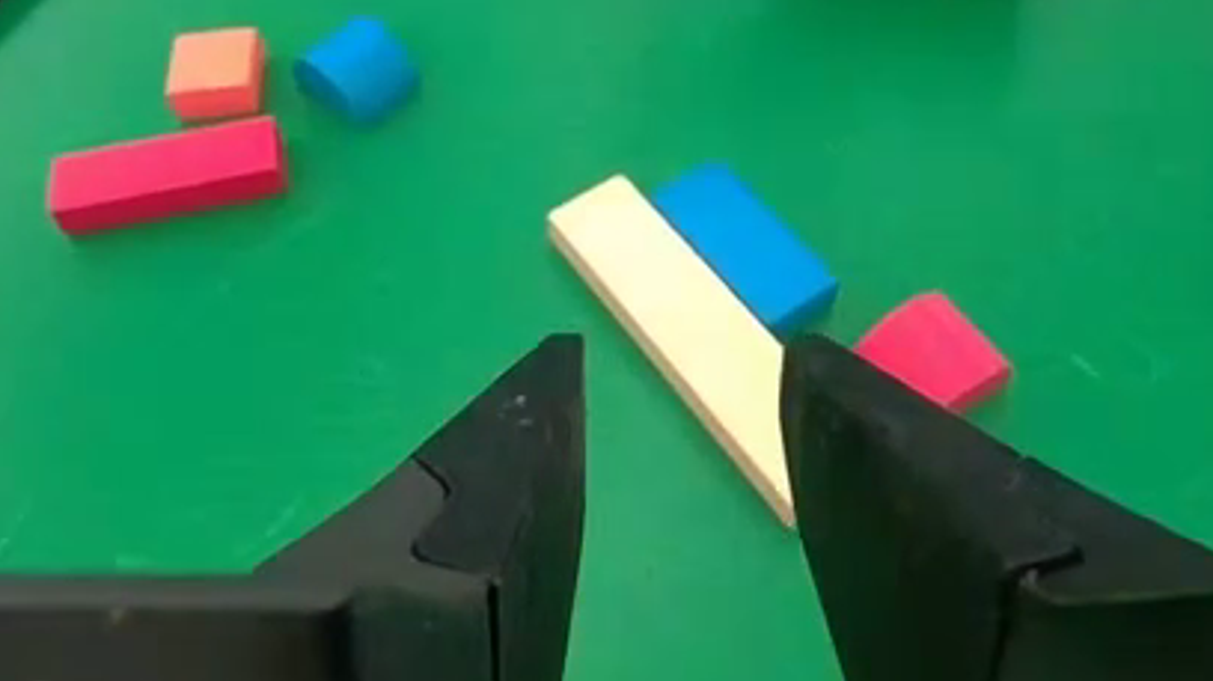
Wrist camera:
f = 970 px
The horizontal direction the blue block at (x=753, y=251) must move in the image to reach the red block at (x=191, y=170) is left.
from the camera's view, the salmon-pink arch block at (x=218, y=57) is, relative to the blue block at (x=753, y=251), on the left.
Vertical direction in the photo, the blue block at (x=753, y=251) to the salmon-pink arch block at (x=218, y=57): up.
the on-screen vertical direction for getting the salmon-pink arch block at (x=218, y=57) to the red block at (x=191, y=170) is down
